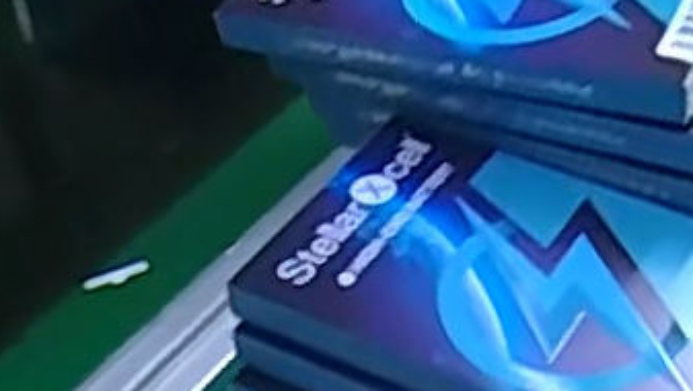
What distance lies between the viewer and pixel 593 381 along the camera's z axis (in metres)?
0.278

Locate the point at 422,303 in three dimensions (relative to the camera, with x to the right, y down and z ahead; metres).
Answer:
(0.018, 0.025, 0.299)

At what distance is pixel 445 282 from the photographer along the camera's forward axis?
0.304 meters

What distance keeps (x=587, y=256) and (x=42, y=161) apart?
62.0cm

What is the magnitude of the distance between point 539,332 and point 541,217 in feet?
0.134

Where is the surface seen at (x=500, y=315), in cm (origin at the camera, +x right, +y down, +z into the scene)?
(3.6, 2.8, 29.6)

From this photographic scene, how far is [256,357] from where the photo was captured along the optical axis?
0.320 meters

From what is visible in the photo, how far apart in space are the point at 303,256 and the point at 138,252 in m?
0.254

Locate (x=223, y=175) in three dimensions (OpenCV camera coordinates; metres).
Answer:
(-0.053, -0.008, 0.571)

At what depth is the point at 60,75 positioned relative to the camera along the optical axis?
2.814ft

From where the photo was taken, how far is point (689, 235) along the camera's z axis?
31.6 cm

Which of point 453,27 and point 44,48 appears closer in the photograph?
point 453,27

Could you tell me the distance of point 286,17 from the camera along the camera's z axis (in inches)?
14.03

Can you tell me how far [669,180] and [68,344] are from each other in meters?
0.293

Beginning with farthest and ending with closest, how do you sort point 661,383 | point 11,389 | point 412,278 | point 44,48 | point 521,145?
point 44,48 > point 11,389 > point 521,145 > point 412,278 > point 661,383

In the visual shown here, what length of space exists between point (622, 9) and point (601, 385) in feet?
0.341

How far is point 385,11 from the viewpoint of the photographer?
0.346 m

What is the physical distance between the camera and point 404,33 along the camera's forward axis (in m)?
0.337

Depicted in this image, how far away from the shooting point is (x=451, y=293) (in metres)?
0.301

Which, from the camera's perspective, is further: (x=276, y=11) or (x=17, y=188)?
(x=17, y=188)

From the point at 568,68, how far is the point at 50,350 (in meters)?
0.287

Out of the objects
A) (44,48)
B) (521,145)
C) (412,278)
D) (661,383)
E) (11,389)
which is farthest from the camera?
(44,48)

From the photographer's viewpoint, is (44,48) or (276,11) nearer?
(276,11)
